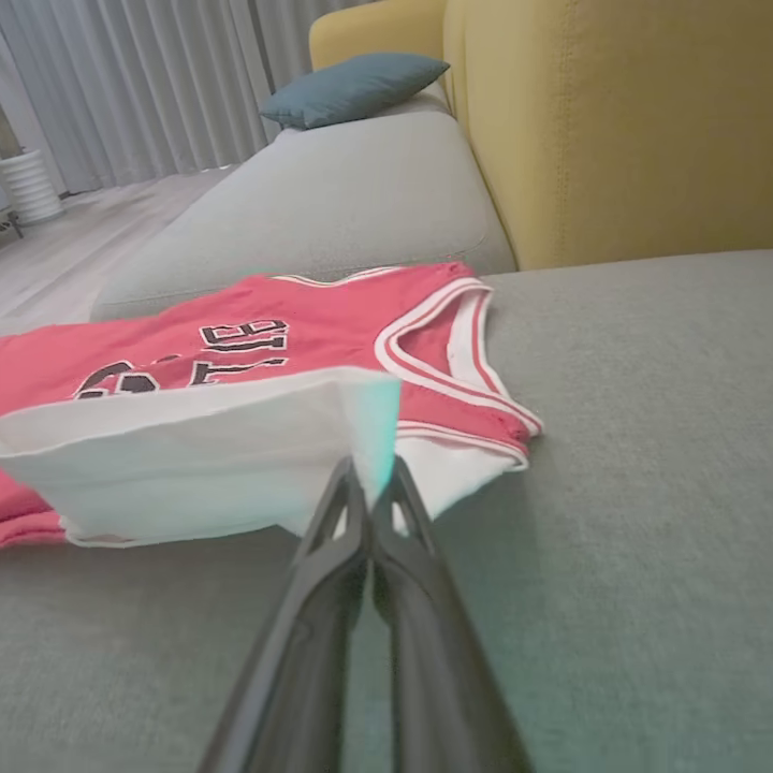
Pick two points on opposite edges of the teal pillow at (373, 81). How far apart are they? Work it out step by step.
True span ≈ 54.0 cm
Edges: (270, 120), (435, 59)
Span in pixels = sqrt((435 - 270)^2 + (120 - 59)^2) = 176 px
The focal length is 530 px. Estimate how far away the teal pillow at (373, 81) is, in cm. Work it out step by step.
Distance from the camera = focal length * true span / span in pixels = 530 * 54.0 / 176 = 162.6 cm
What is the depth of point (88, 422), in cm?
14.2
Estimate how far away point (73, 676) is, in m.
0.198
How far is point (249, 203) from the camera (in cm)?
83.2
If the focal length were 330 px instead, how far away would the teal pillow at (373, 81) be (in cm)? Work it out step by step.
Distance from the camera = focal length * true span / span in pixels = 330 * 54.0 / 176 = 101.2 cm
